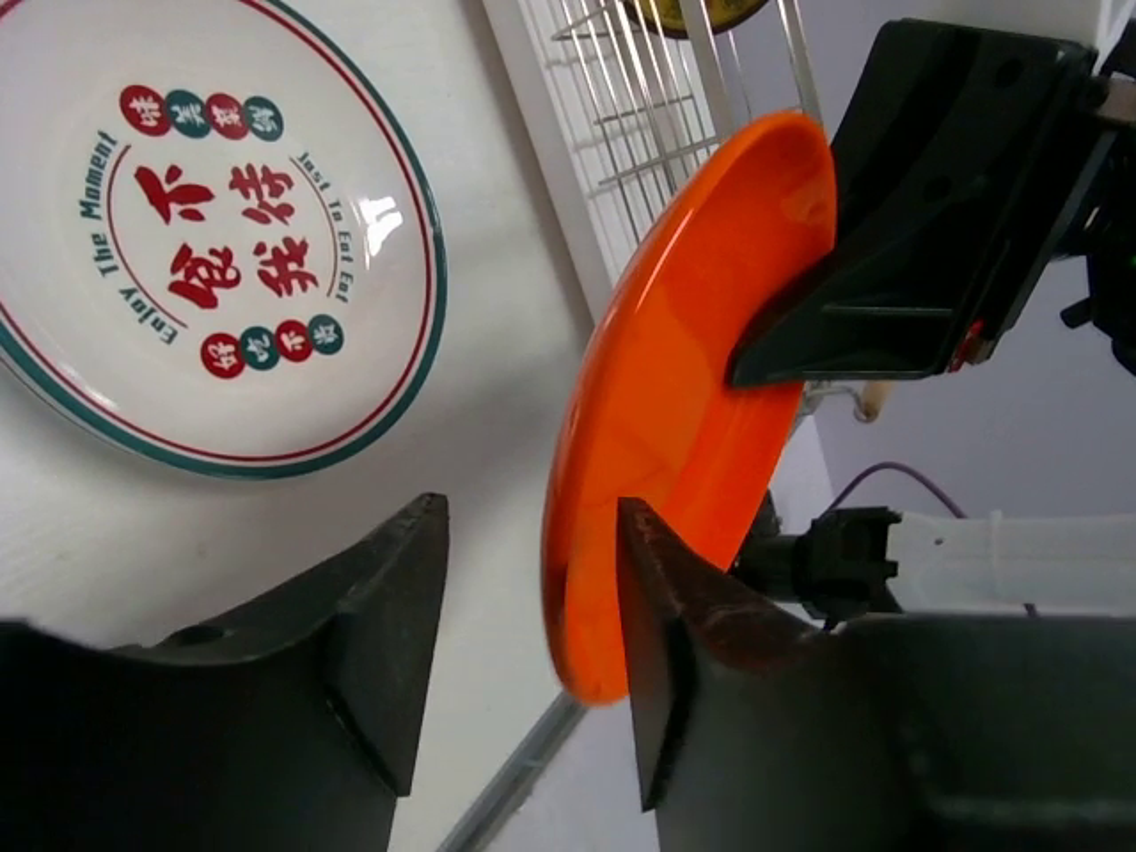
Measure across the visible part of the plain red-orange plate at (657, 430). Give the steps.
Actual size ~ 13.4 cm
Edges: (582, 700), (783, 114)
Size in the image = sqrt((783 - 582)**2 + (700 - 114)**2) = 620 px
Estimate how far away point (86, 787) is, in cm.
4.3
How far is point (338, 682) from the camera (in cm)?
8.0
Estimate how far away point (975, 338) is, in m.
0.233
